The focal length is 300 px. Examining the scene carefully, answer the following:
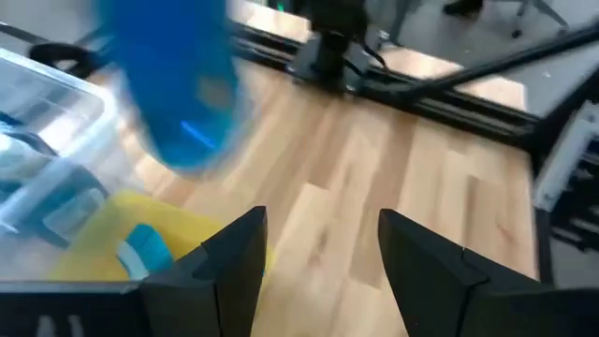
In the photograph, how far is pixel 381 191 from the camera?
433 millimetres

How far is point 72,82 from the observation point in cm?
29.1

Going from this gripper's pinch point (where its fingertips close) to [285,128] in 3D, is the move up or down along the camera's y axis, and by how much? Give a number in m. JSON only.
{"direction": "up", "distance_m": 0.086}

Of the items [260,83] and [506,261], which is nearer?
[506,261]

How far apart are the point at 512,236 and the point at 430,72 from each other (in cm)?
33.5

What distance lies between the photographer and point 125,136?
44.6 centimetres

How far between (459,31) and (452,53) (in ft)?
1.14

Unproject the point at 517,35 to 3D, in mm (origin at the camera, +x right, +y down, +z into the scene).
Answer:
(1777, -1124, 2476)

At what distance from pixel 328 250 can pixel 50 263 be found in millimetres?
287

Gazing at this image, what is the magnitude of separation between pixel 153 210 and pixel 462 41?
2.67 m

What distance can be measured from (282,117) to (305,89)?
3.22 inches

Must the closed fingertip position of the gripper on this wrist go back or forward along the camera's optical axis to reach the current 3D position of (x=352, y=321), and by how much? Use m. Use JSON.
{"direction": "forward", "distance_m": 0.225}

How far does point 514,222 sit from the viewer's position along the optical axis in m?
0.42

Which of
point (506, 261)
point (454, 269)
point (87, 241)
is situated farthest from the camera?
point (506, 261)

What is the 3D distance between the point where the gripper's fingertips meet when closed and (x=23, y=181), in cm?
27.0

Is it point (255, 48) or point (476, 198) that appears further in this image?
point (255, 48)

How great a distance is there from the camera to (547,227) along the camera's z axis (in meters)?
0.42

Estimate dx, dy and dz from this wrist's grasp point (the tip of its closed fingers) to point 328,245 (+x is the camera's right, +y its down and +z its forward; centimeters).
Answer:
(2.3, 7.4, 27.1)

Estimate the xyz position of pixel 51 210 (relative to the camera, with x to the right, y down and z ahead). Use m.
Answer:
(-0.228, 0.036, 0.273)

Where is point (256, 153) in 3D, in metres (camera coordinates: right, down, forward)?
(-0.067, -0.027, 0.450)

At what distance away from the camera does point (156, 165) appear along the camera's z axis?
42.3 cm

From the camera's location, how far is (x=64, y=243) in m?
0.29

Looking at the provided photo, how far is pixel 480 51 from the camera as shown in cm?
227.4

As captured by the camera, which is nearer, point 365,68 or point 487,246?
point 487,246

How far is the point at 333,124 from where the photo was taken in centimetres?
49.7

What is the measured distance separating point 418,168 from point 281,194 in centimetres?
21.5

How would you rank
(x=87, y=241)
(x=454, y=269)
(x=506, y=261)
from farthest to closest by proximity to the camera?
(x=506, y=261)
(x=87, y=241)
(x=454, y=269)
